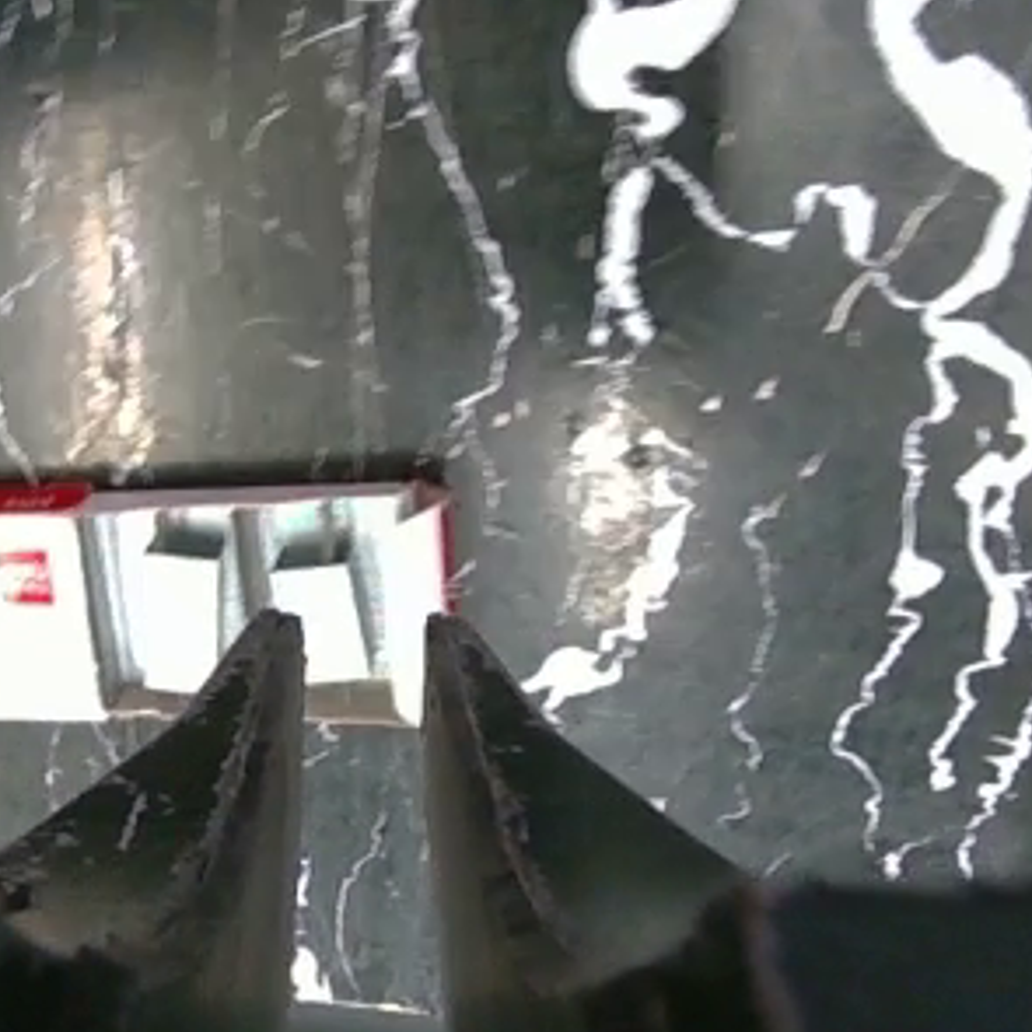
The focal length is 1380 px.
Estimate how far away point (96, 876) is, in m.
0.080
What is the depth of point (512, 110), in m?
0.195
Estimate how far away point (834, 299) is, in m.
0.199
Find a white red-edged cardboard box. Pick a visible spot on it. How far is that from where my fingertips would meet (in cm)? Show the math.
Where the fingertips would meet: pixel (368, 655), depth ≈ 14.9 cm
White red-edged cardboard box: pixel (57, 603), depth ≈ 22.3 cm
Ahead = object depth - fingertip depth = 22.3 - 14.9 = 7.4 cm
Right of the fingertips ≈ -5.2 cm
Down from the fingertips ≈ 0.1 cm
Distance = √(ahead² + right² + down²) = √(7.4² + (-5.2)² + 0.1²) = 9.0 cm
